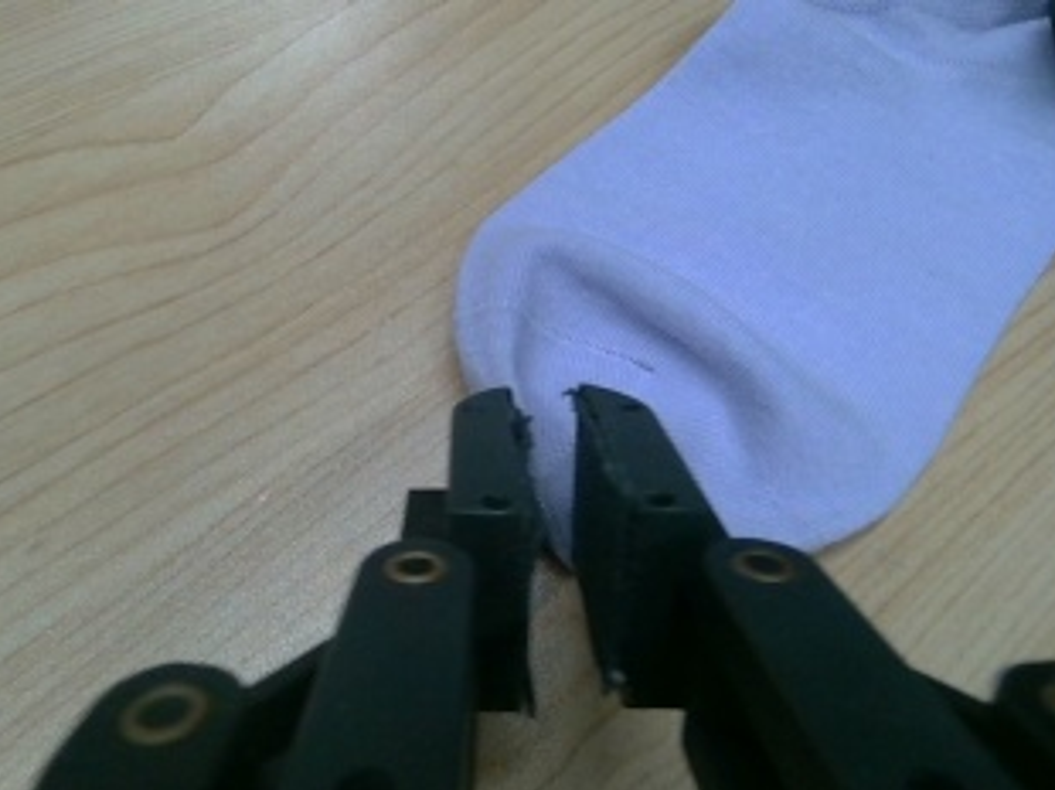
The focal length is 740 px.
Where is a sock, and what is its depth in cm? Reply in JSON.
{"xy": [770, 263], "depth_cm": 13.5}
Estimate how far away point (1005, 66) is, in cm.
15.8
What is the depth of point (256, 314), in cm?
12.6
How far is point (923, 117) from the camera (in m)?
0.154
